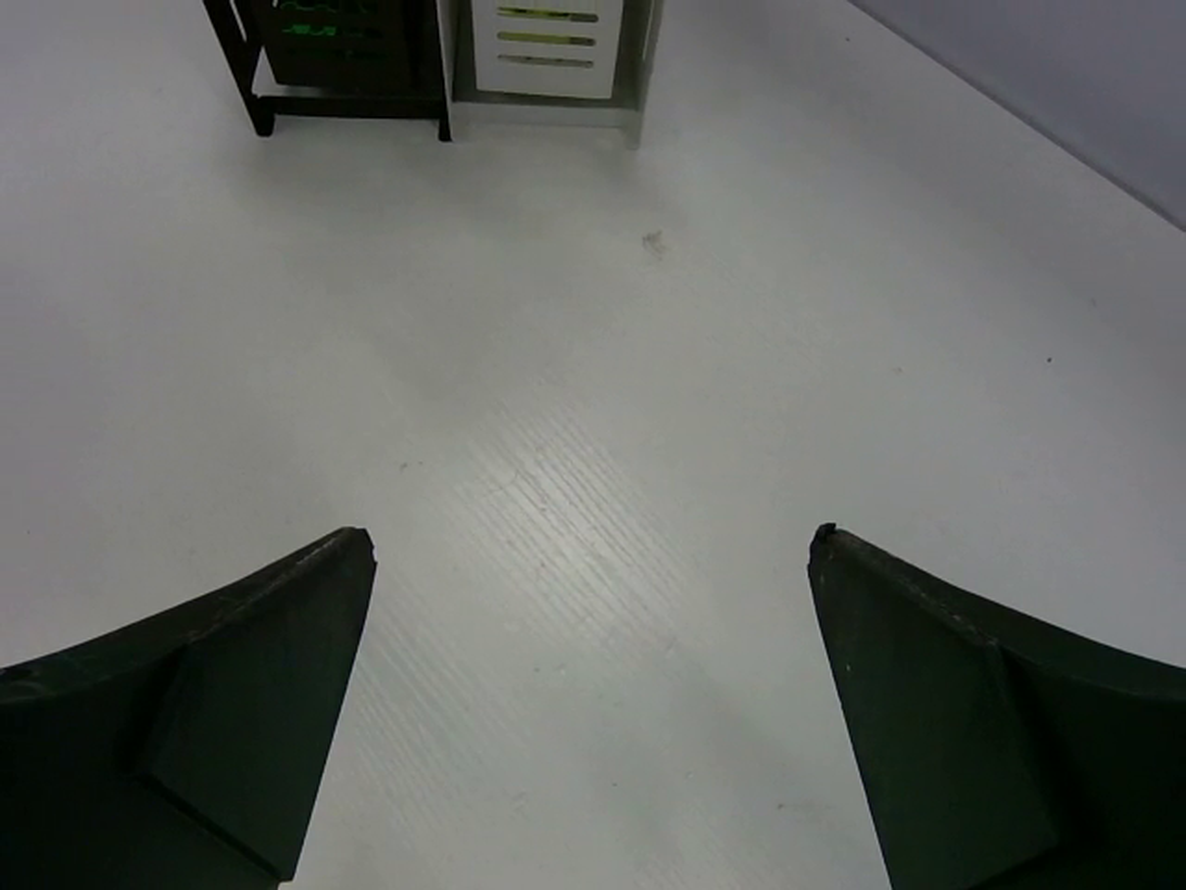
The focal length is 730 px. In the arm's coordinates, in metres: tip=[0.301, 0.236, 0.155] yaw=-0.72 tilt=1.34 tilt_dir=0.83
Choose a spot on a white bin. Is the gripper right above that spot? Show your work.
White bin: pixel (538, 47)
Spot straight below the gripper: (557, 678)
Error right in the picture ~ -0.021 m
Error up in the picture ~ 0.300 m
Picture right, in the arm's axes = (cos(yaw), sin(yaw)) = (cos(-0.72), sin(-0.72)) = (0.752, -0.659)
Picture up, in the arm's axes = (-sin(yaw), cos(yaw)) = (0.659, 0.752)
Move = error right * picture right + error up * picture up = -0.021 * (0.752, -0.659) + 0.300 * (0.659, 0.752) = (0.182, 0.239) m
New position = tip + move = (0.301, 0.236) + (0.182, 0.239) = (0.483, 0.475) m
Distance to move = sqrt(0.182**2 + 0.239**2) = 0.300 m
Lined up (within 0.02 m)? 0.300 >= 0.02, so no
